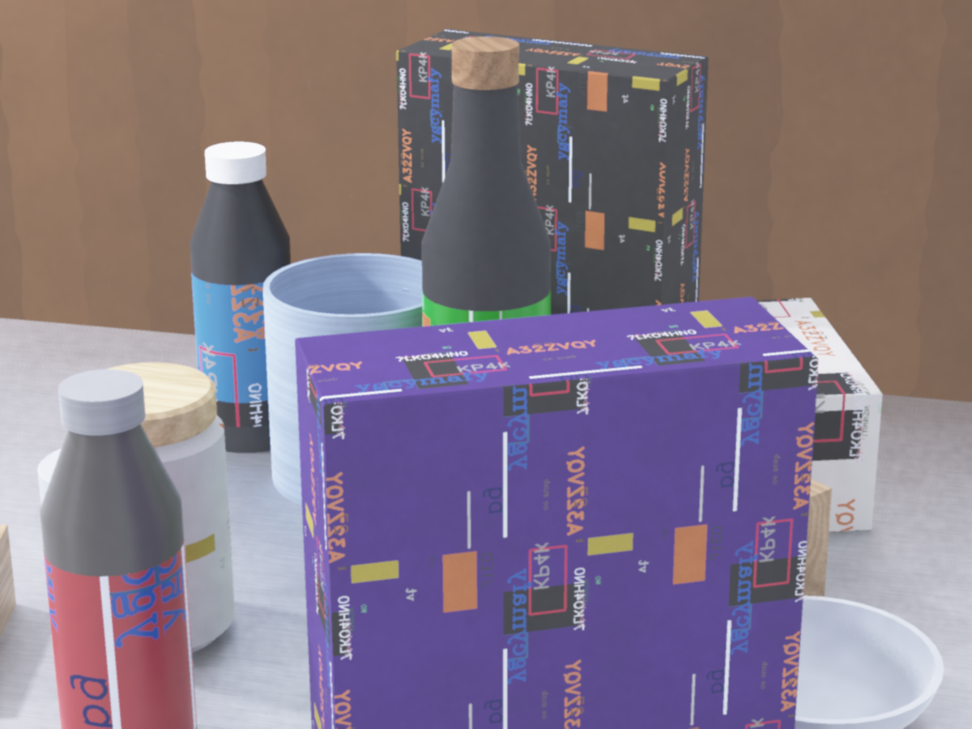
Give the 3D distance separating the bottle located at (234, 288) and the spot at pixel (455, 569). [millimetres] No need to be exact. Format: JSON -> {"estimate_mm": 395}
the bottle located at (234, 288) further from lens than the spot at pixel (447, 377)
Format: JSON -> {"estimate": true}
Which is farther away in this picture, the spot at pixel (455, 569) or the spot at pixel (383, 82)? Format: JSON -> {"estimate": "spot at pixel (383, 82)"}
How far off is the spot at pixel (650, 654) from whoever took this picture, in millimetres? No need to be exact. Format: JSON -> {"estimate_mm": 657}
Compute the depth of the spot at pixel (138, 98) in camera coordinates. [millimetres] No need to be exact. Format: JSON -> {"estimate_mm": 1403}
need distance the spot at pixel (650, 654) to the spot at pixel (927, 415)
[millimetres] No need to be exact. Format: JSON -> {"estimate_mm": 455}
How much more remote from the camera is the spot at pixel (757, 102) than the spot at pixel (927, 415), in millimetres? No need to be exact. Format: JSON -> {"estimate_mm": 232}
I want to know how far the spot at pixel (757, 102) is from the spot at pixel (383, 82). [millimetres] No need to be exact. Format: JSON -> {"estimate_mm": 257}
